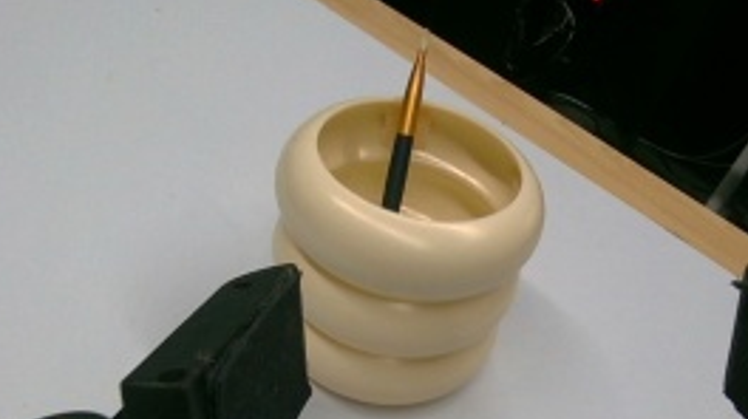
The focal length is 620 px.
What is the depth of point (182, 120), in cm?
37.6
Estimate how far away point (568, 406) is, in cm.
29.2
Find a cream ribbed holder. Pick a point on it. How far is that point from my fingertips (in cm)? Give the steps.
Where the fingertips would meet: pixel (512, 315), depth ≈ 11.2 cm
Cream ribbed holder: pixel (412, 270), depth ≈ 20.8 cm
Ahead = object depth - fingertip depth = 20.8 - 11.2 = 9.6 cm
Right of the fingertips ≈ -2.6 cm
Down from the fingertips ≈ -1.0 cm
Total distance = sqrt(ahead^2 + right^2 + down^2) = sqrt(9.6^2 + (-2.6)^2 + (-1.0)^2) = 10.0 cm
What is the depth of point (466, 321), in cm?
23.5
